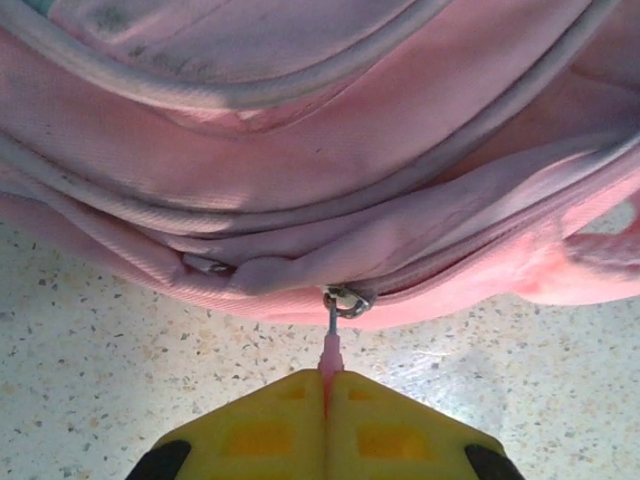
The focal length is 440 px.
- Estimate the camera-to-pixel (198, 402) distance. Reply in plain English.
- It's about 0.173 m away.
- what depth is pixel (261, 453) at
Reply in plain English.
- I'd say 0.072 m.
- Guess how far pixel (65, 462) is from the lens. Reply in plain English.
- Maybe 0.160 m.
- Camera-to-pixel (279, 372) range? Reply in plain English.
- Depth: 0.182 m.
